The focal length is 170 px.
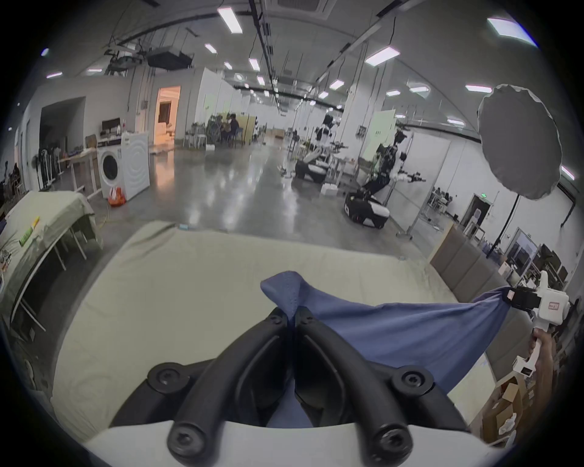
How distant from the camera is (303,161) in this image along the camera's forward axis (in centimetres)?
368.7

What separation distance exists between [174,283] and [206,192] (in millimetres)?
2124

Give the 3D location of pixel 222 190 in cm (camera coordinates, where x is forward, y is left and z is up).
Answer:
(248.6, 107.7, 67.7)

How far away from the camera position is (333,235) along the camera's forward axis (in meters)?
2.07

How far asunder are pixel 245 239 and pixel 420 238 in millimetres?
3377

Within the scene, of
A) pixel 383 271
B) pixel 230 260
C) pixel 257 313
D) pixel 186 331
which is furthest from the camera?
pixel 383 271

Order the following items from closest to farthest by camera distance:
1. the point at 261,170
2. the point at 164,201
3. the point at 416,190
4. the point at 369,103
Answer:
1. the point at 164,201
2. the point at 416,190
3. the point at 261,170
4. the point at 369,103

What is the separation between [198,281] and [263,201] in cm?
198.5

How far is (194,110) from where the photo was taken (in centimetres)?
453.3

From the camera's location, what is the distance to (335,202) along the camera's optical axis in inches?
118.96

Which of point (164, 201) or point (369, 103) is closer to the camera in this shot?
point (164, 201)

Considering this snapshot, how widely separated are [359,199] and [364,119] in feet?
13.92

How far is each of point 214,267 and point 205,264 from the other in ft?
0.13

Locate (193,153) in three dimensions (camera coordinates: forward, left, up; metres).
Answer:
(4.203, 2.887, 2.369)

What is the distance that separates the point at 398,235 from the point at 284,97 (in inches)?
267.43

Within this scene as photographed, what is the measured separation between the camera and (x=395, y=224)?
9.549 feet

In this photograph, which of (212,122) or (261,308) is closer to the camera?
(261,308)

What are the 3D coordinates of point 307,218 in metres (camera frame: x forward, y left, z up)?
(2.281, -0.202, 0.205)

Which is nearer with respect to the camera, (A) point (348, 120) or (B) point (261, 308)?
(B) point (261, 308)

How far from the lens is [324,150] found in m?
3.55

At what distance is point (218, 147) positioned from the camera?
5.30 meters

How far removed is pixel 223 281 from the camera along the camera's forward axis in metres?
0.60

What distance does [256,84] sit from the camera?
5188 mm
